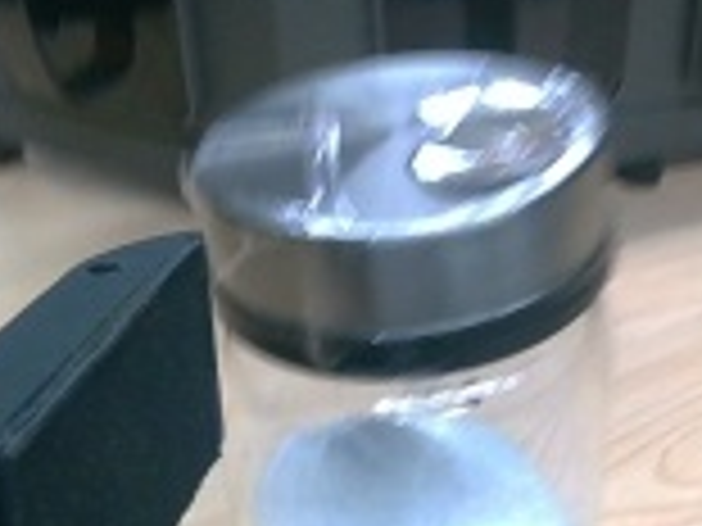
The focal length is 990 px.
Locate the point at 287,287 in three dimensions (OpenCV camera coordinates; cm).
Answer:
(-0.7, 0.3, 12.7)

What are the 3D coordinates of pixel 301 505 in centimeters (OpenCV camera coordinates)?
(-0.7, 3.5, 14.7)

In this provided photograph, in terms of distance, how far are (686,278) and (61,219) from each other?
210 millimetres

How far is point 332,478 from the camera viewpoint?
0.471ft

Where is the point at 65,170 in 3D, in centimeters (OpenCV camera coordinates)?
(-10.4, -3.5, 38.6)

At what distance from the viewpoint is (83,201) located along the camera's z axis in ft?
1.20

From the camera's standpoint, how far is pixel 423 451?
0.14 metres

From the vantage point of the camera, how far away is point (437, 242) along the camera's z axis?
12.6cm

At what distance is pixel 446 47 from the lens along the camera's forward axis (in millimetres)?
303

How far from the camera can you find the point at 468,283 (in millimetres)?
129

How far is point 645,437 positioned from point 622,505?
2.4cm

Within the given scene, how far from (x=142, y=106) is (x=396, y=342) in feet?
0.72

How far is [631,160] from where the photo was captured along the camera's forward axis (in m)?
0.35

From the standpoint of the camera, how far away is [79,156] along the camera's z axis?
1.204ft

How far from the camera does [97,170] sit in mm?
385
